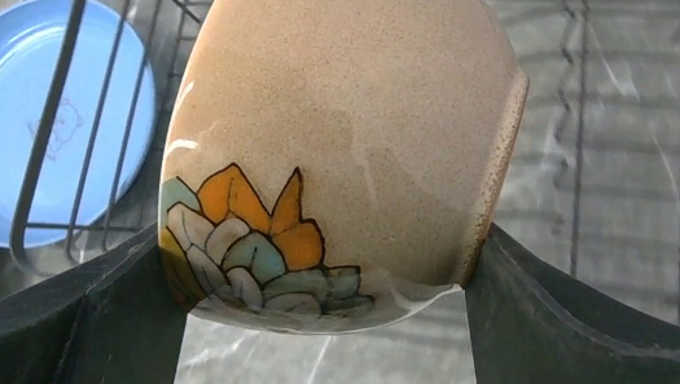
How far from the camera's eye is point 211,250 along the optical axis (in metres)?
0.115

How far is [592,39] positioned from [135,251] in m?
0.363

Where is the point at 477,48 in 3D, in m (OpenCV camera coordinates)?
(0.028, -0.029, 0.111)

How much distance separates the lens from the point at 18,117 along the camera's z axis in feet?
1.493

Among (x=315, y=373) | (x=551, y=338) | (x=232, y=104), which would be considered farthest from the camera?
(x=315, y=373)

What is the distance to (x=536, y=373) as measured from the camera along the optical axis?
89mm

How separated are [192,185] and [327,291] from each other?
34 millimetres

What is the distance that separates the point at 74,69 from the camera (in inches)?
17.65

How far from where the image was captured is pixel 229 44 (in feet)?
0.344

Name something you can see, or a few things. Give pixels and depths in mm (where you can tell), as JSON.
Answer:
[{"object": "black wire dish rack", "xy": [646, 43]}, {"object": "whitish bowl", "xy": [349, 95], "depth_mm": 104}]

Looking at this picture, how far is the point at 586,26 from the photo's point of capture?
379 mm

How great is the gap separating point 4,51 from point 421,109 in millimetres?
469

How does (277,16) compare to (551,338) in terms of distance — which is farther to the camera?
(277,16)

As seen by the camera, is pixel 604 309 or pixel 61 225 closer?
pixel 604 309

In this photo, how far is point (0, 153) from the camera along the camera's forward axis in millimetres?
454

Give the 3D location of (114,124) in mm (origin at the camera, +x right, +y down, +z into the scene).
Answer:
(-173, -52, 430)

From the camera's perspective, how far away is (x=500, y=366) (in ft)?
0.364

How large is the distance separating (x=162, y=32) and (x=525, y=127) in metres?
0.304
